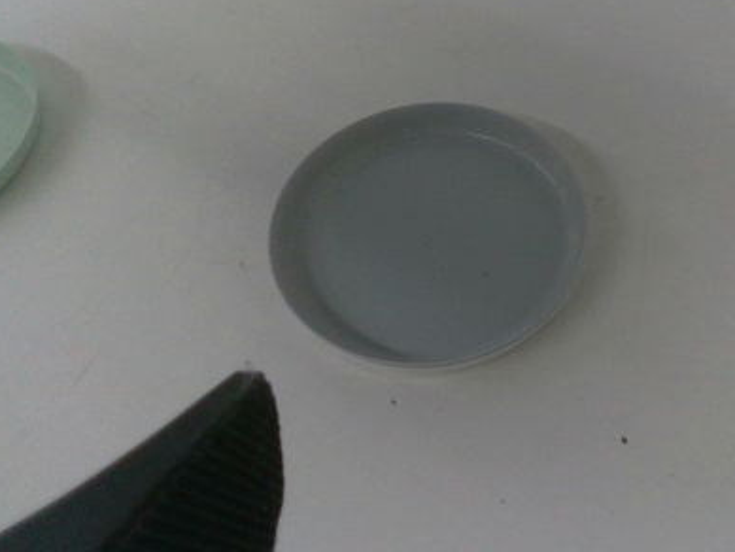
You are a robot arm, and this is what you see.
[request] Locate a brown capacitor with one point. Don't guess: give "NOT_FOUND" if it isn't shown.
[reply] NOT_FOUND
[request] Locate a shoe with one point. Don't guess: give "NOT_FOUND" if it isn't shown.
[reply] NOT_FOUND
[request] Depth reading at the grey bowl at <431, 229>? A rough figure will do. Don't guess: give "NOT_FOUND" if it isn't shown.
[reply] Relative to the camera, the grey bowl at <431, 229> sits at a depth of 51 cm.
